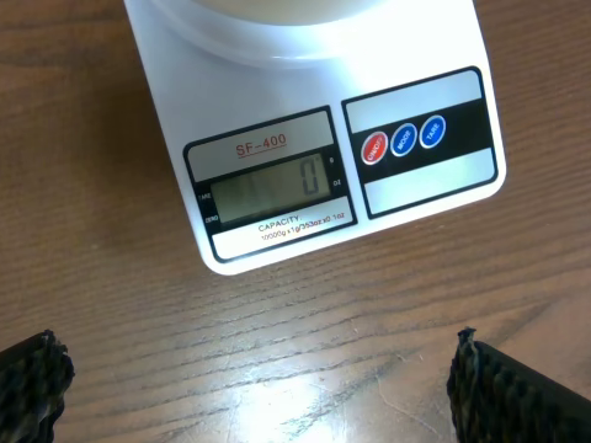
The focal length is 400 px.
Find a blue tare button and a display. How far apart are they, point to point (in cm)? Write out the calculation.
Blue tare button: pixel (403, 140), depth: about 18.4 cm
Display: pixel (266, 191), depth: about 18.0 cm
Gap in the image plane: about 6.7 cm
Depth gap = 18.4 - 18.0 = 0.4 cm
Distance = sqrt(gap in the image plane^2 + depth gap^2) = sqrt(6.7^2 + 0.4^2) = 6.7 cm
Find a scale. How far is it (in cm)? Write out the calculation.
Pixel: (329, 117)
Edges: (166, 141), (484, 50)
Size in pixels = sqrt((484 - 166)^2 + (141 - 50)^2) = 331 px
Actual size: about 15.2 cm
Depth = focal length * actual size / size in pixels = 400 * 15.2 / 331 = 18.4 cm
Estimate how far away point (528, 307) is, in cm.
20.9
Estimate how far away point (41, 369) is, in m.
0.085
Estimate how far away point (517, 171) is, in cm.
20.8
